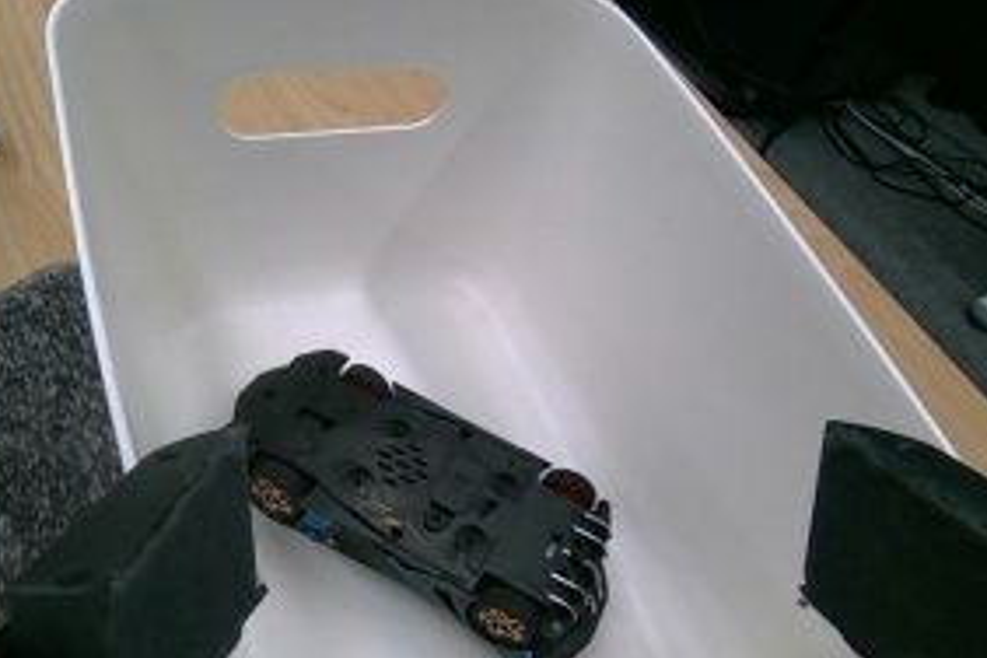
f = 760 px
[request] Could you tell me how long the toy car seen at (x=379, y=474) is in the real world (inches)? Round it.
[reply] The longest side of the toy car seen at (x=379, y=474) is approximately 6 inches.
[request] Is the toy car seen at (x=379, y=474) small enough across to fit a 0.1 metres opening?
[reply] Yep
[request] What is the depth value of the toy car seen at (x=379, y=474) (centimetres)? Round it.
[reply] The z-distance from the camera to the toy car seen at (x=379, y=474) is 27 centimetres.
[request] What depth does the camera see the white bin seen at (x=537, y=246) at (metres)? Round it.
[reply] Seen from the camera, the white bin seen at (x=537, y=246) lies at a depth of 0.34 metres.
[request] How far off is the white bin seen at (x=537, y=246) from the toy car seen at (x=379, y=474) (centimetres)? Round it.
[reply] The toy car seen at (x=379, y=474) and the white bin seen at (x=537, y=246) are 13 centimetres apart.
